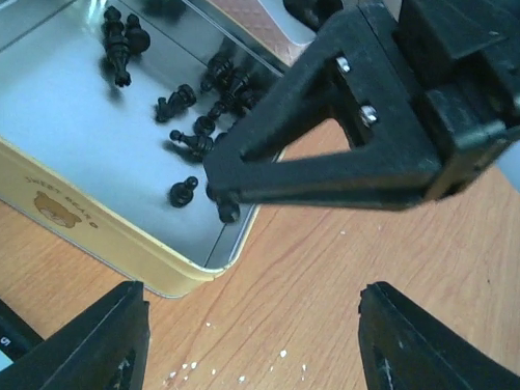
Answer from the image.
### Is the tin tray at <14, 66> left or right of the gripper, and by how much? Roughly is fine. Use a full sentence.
The horizontal offset in the image from the tool tip to the tin tray at <14, 66> is 6 in left.

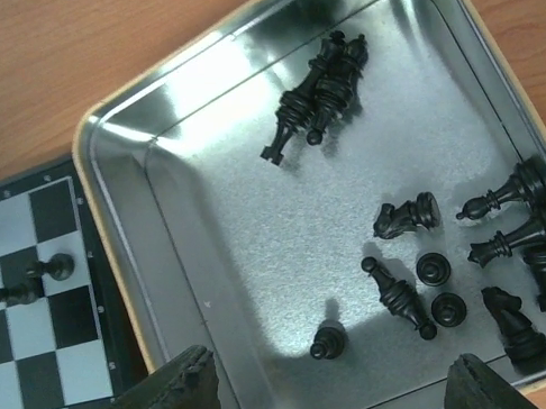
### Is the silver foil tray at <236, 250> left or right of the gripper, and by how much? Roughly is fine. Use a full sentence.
The horizontal offset in the image from the tool tip to the silver foil tray at <236, 250> is 2 in left.

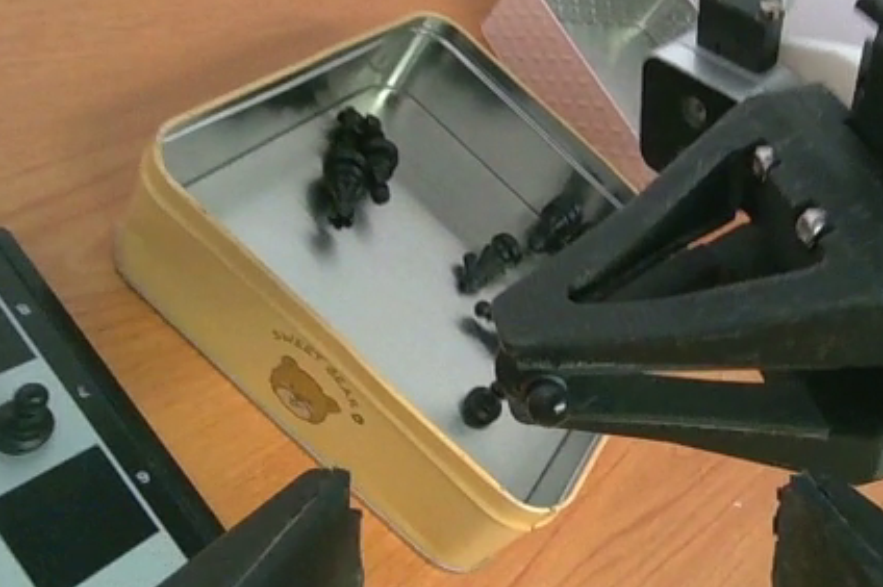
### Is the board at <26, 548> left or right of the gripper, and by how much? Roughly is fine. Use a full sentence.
The horizontal offset in the image from the tool tip to the board at <26, 548> is 6 in left.

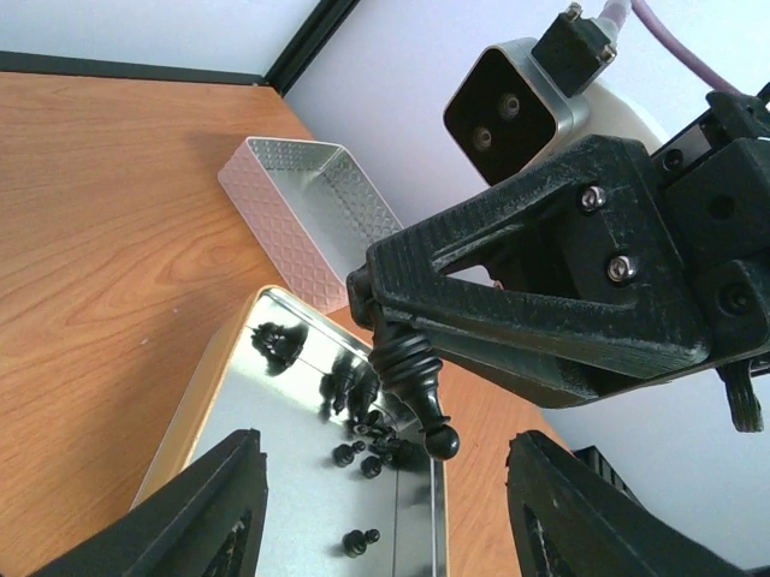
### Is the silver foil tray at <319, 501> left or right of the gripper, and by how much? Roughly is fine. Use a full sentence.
The horizontal offset in the image from the tool tip to the silver foil tray at <319, 501> is 2 in left.

